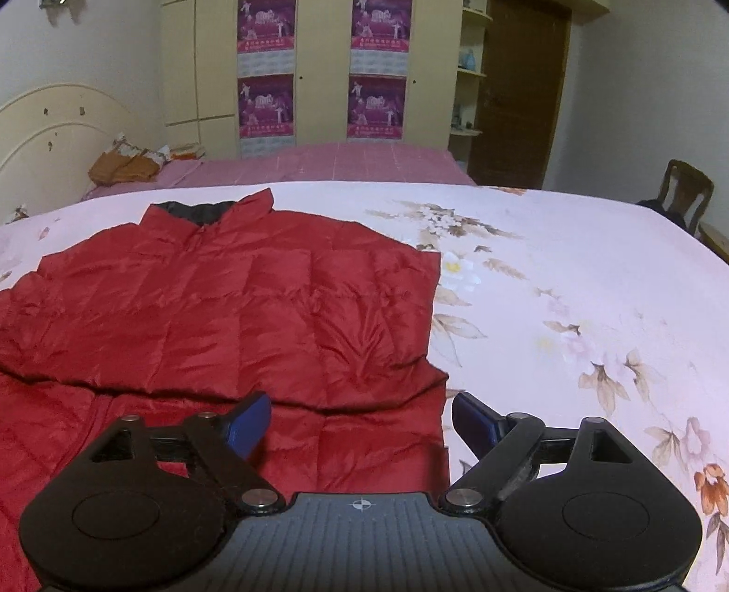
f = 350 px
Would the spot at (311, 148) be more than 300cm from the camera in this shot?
no

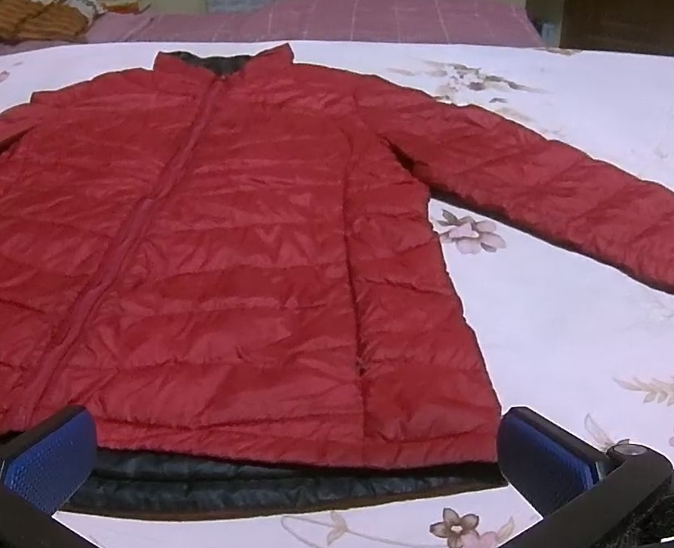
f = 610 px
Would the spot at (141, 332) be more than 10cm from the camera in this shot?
yes

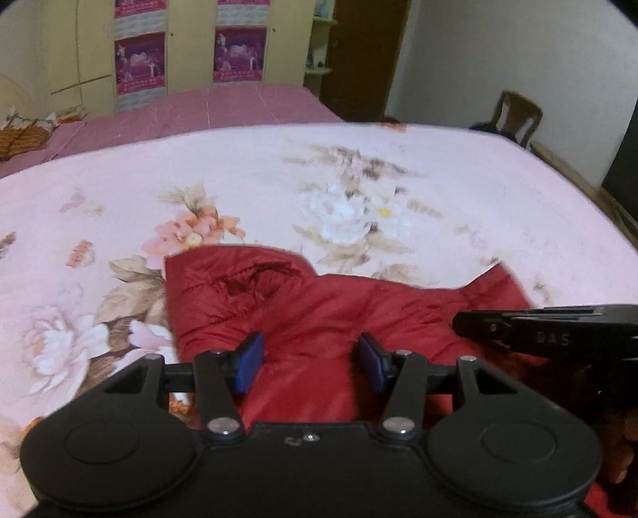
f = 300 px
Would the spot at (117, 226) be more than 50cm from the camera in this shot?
no

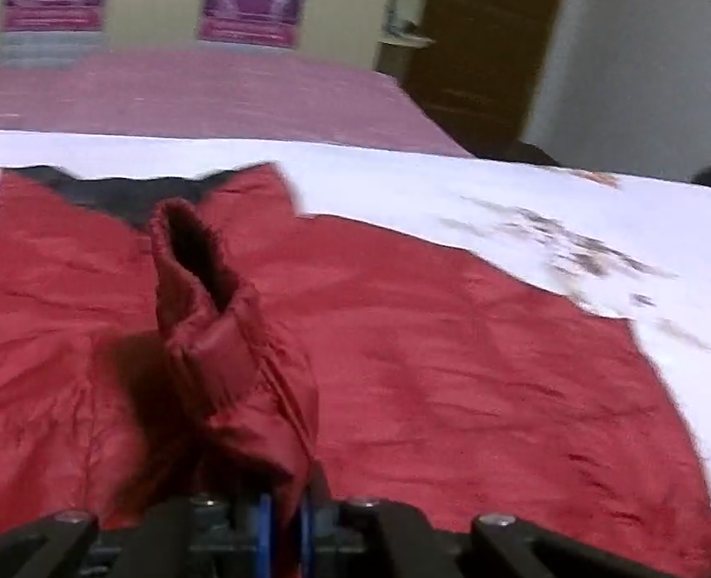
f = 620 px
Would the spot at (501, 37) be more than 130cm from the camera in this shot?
yes

